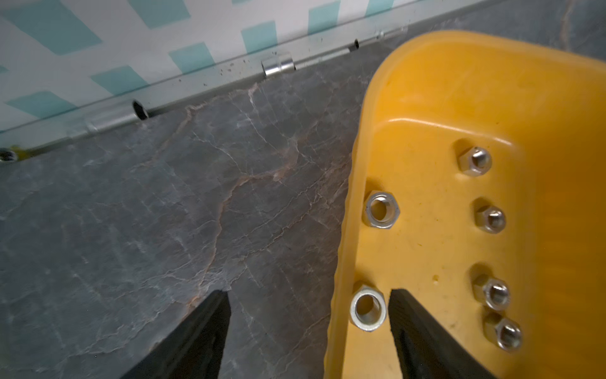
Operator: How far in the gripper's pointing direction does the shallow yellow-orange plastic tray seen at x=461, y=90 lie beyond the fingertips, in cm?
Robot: 8.7
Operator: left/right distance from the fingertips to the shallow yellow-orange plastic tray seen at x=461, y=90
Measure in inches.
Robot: right: 4.0
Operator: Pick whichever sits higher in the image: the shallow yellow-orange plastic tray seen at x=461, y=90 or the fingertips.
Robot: the shallow yellow-orange plastic tray seen at x=461, y=90
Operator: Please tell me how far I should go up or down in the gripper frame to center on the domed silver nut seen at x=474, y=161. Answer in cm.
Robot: up: 3.0
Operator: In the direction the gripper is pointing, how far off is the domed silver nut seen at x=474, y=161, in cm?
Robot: 8.9
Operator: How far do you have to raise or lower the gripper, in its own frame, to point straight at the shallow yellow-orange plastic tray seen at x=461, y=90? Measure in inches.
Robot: up: 3.0
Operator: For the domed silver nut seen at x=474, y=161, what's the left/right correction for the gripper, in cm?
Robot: right: 12.9
